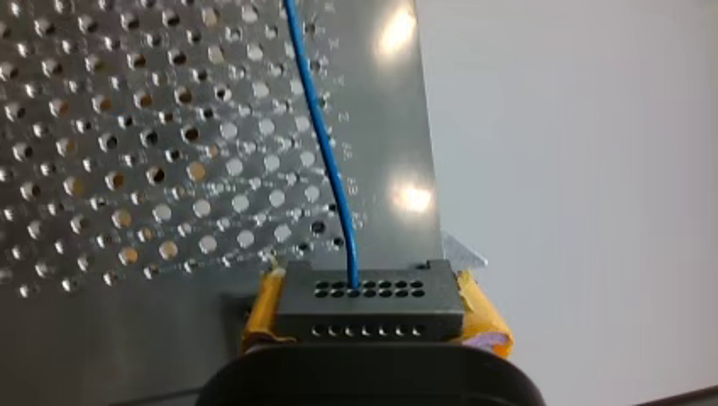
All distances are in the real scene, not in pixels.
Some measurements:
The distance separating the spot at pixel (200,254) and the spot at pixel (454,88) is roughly 186 millimeters.
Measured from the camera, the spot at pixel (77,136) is 258 millimeters away.
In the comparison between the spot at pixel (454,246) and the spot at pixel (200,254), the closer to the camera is the spot at pixel (200,254).
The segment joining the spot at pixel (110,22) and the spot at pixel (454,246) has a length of 225 millimeters.
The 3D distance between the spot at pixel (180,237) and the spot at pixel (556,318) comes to 261 millimeters.
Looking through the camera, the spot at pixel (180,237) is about 271 millimeters away.
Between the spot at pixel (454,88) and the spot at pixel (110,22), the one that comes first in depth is the spot at pixel (110,22).
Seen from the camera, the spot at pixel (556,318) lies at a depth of 366 millimeters.
